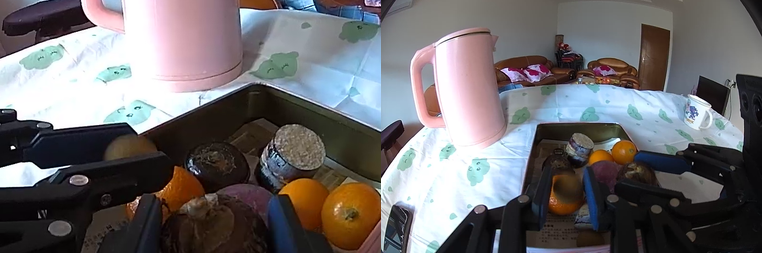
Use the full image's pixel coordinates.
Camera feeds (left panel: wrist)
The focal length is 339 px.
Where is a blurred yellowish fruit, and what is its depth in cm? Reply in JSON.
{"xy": [129, 148], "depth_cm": 15.1}
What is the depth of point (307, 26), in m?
0.41
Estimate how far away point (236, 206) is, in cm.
11.1
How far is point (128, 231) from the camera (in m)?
0.09
